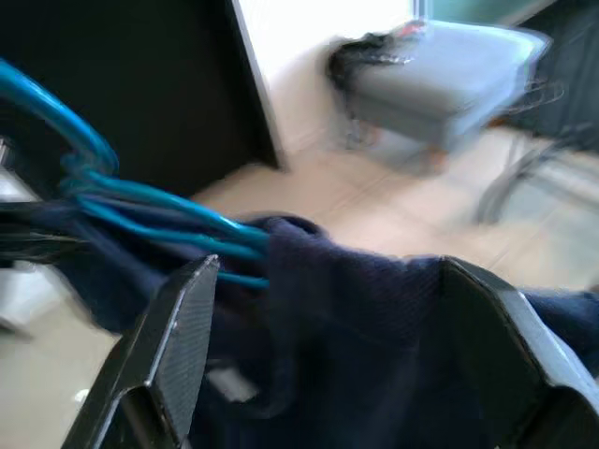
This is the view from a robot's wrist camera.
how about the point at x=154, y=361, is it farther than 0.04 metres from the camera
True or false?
True.
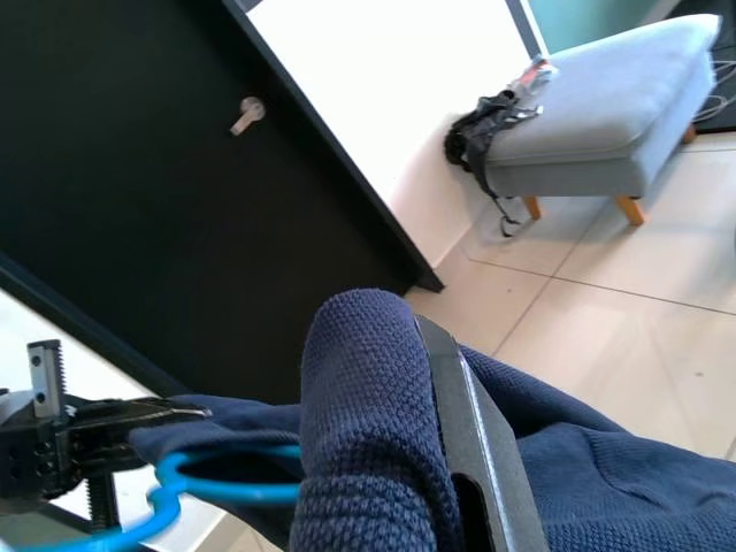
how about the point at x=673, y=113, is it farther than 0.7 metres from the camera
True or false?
True.
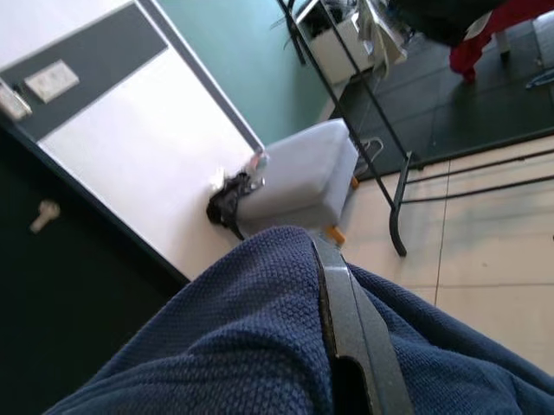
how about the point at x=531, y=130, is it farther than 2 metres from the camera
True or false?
False.
